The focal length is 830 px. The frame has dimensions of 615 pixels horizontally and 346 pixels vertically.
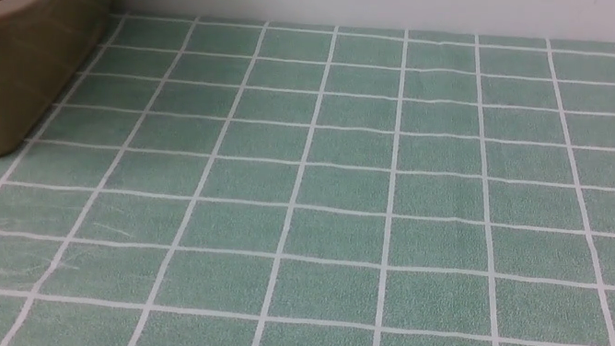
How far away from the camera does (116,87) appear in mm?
507

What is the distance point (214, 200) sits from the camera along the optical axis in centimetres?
41.0

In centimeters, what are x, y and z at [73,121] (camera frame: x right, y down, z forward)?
(-12.9, -2.8, 47.3)

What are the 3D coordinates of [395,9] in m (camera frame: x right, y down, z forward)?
(0.060, -0.111, 0.570)

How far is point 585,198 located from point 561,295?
77 mm

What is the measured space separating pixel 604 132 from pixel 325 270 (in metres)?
0.197

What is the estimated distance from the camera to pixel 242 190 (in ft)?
1.369

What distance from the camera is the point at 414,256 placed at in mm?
373

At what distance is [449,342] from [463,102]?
0.654ft

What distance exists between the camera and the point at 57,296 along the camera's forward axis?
0.353 meters

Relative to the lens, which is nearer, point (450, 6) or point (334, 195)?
point (334, 195)

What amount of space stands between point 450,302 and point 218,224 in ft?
0.381

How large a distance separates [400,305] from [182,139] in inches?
6.73

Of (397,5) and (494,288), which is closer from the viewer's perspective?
(494,288)

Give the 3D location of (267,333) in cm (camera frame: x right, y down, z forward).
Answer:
(-1.6, 6.5, 33.4)

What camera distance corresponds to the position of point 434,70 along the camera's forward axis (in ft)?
1.724

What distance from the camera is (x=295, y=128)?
18.35 inches

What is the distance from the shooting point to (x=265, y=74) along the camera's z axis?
1.712 feet

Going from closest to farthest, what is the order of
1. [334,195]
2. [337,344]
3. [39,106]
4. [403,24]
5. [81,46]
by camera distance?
1. [337,344]
2. [334,195]
3. [39,106]
4. [81,46]
5. [403,24]

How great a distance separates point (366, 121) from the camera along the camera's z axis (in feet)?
1.549

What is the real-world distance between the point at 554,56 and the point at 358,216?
0.219 m

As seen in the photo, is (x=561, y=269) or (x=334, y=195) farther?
(x=334, y=195)

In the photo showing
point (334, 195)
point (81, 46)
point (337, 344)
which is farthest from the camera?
point (81, 46)
